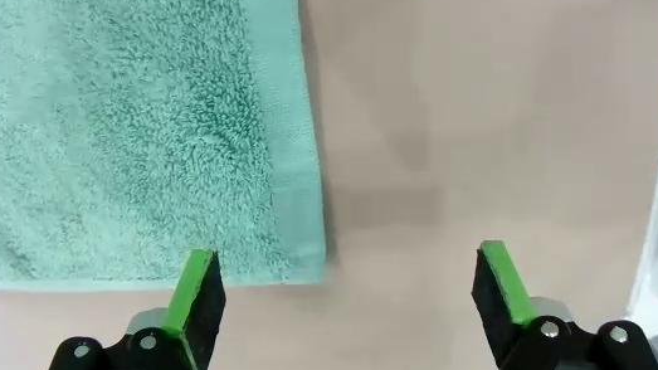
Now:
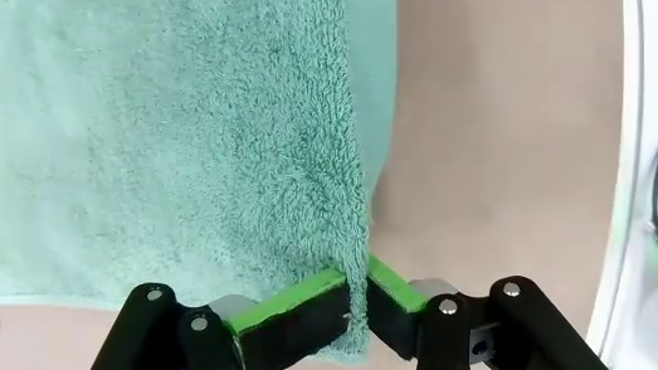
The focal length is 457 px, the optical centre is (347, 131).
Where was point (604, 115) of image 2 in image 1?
[657, 34]
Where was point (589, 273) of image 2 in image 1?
[639, 219]
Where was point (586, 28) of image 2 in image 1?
out of view
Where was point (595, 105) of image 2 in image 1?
[648, 22]
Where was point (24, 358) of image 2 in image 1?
out of view
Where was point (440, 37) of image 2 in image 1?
out of view
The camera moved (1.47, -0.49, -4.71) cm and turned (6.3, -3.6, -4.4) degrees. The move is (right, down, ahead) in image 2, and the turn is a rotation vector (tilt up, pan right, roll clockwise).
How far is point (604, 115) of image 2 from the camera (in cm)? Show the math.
Same point in image 1: (657, 34)
Lens distortion: too large to triangulate
Estimated depth ≈ 19.4 cm
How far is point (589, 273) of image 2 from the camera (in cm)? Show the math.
Same point in image 1: (639, 219)
Lens distortion: too large to triangulate
Estimated depth ≈ 21.7 cm
